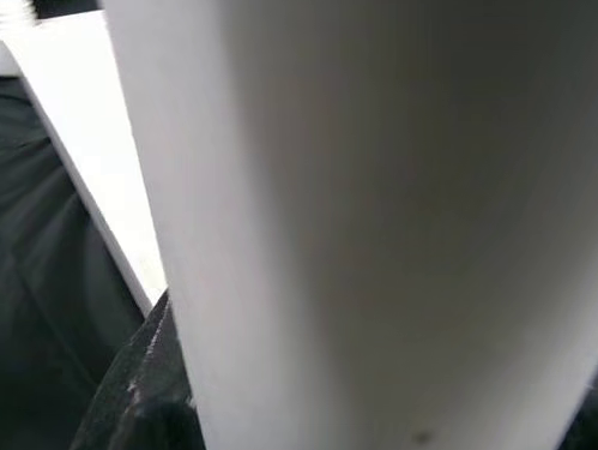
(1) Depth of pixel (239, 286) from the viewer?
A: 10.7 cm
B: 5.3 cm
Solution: B
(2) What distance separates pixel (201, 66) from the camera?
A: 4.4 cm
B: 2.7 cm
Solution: A
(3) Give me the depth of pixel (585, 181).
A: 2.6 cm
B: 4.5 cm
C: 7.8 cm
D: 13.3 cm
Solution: B
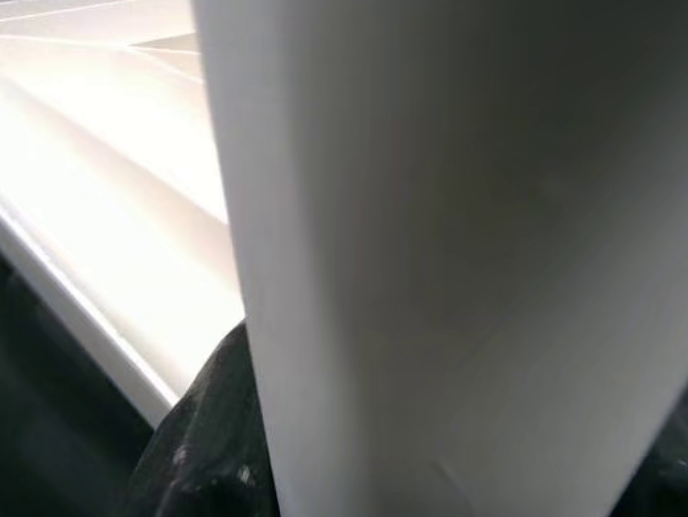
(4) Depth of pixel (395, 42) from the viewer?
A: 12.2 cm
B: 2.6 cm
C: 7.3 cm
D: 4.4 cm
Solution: D
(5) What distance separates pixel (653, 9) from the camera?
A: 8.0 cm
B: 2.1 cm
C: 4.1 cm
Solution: C
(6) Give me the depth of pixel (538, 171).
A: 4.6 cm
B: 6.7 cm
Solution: A
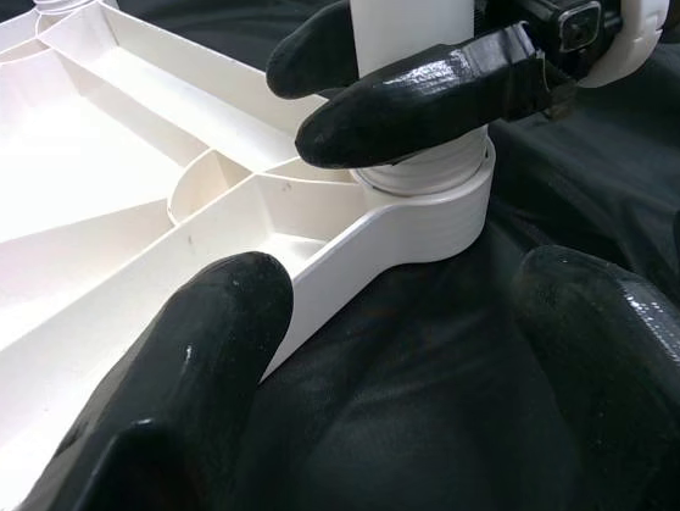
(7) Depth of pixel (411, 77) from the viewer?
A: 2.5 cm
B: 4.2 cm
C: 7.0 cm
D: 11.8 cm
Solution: D
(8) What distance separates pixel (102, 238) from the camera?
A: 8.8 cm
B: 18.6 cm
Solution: B
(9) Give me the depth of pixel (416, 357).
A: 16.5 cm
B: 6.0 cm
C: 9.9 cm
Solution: A
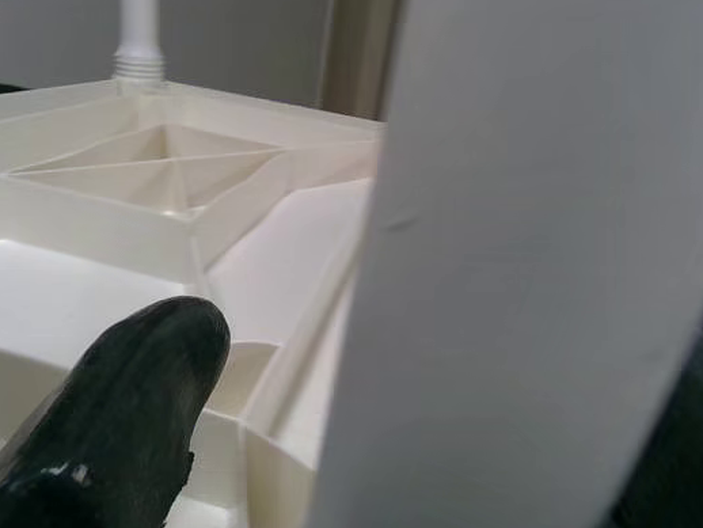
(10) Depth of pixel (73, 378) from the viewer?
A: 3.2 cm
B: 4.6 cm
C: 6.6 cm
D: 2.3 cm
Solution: C
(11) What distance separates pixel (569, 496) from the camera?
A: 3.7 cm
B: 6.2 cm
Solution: B
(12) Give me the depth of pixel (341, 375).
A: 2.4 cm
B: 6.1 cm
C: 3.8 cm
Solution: B
